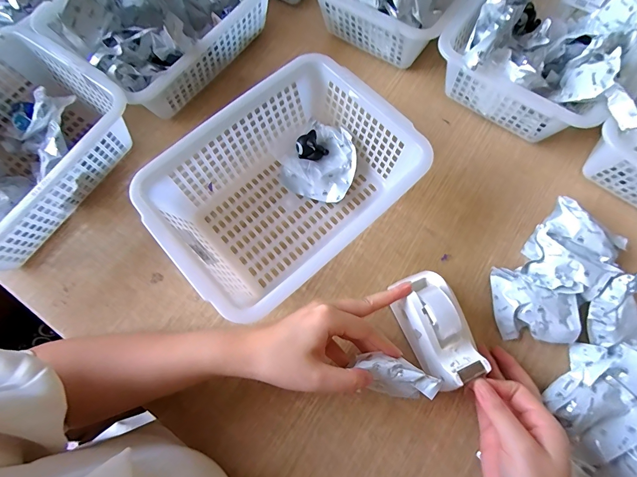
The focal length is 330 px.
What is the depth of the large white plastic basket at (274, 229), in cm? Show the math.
Edge pixels: (177, 267), (379, 94)
True size ≈ 29.8 cm
Size in pixels = √((379 - 177)² + (267 - 94)²) = 266 px
Depth = focal length · true size / size in pixels = 330 · 29.8 / 266 = 37.0 cm
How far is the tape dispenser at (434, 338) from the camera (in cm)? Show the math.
Edge pixels: (409, 276), (465, 384)
True size ≈ 12.0 cm
Size in pixels = √((465 - 409)² + (384 - 276)²) = 122 px
Depth = focal length · true size / size in pixels = 330 · 12.0 / 122 = 32.5 cm
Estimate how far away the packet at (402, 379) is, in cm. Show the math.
Edge pixels: (355, 362), (439, 390)
True size ≈ 7.9 cm
Size in pixels = √((439 - 355)² + (390 - 362)²) = 89 px
Depth = focal length · true size / size in pixels = 330 · 7.9 / 89 = 29.3 cm
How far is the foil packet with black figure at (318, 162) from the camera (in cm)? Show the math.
Edge pixels: (317, 121), (318, 201)
True size ≈ 9.9 cm
Size in pixels = √((318 - 317)² + (201 - 121)²) = 80 px
Depth = focal length · true size / size in pixels = 330 · 9.9 / 80 = 40.8 cm
